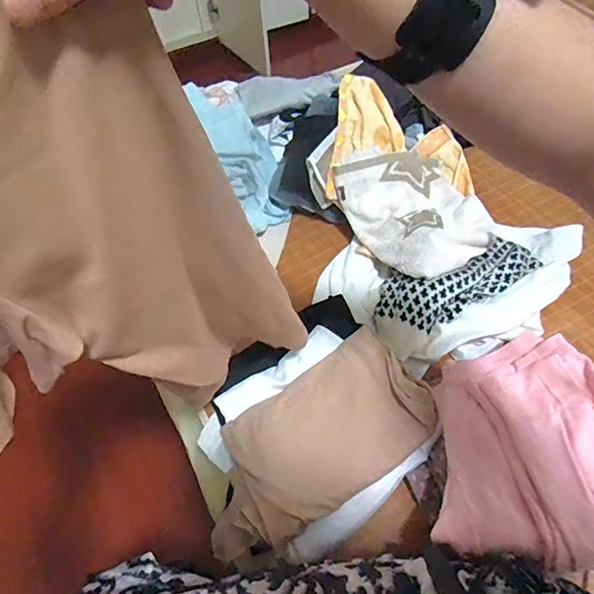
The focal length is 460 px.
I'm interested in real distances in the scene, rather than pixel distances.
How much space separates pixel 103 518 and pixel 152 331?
0.82 m

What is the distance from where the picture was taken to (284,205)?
849 mm

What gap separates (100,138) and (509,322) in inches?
23.71

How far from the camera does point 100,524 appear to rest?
1.00 meters

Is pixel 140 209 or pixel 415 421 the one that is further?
pixel 415 421

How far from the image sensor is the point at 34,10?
192 mm

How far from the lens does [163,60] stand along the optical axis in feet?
0.78

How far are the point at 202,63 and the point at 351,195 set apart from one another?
4.396 ft

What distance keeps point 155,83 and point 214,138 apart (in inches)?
23.30

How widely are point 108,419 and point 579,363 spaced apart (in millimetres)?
911

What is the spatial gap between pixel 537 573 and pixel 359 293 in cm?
43.8

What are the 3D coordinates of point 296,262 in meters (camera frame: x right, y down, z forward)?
(-0.001, -0.062, 0.811)

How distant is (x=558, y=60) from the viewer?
0.22 m

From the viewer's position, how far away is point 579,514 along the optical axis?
45.3 cm

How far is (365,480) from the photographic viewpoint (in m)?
0.56

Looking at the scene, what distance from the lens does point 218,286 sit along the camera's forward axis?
1.344 ft

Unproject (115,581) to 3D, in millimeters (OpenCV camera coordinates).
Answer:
(-188, 294, 473)

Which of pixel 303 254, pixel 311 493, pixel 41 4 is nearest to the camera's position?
pixel 41 4

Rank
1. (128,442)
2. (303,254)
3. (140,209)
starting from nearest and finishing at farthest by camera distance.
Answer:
1. (140,209)
2. (303,254)
3. (128,442)

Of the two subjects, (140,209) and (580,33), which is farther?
(140,209)

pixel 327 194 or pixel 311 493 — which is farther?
pixel 327 194

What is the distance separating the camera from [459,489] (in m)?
0.49

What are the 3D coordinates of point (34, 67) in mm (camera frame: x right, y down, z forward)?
(-125, -109, 217)
